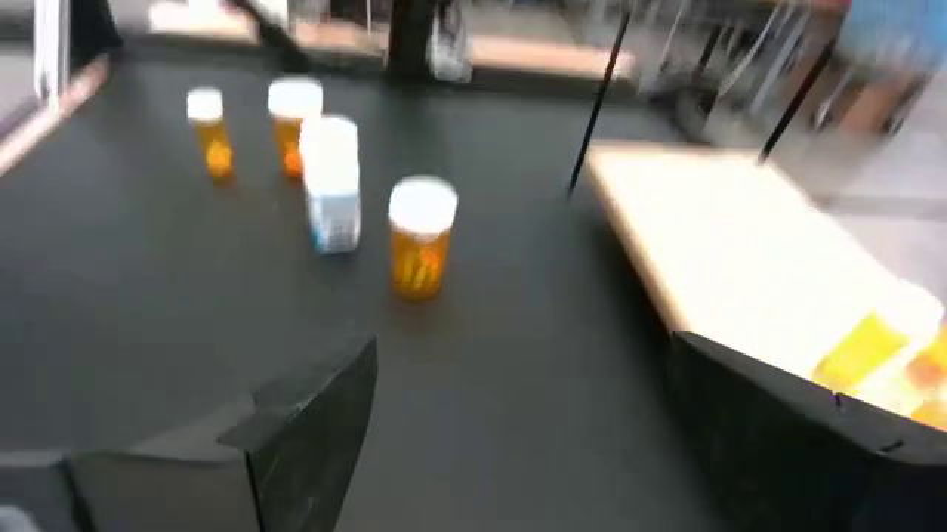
Input: Would the bottle at (330, 132) appear on the left or right if this photo were shown unmirrored?
Output: Left
Input: To put the bottle at (330, 132) dead centre, is aiming the camera a bit more to the right the correct fix?
Output: No
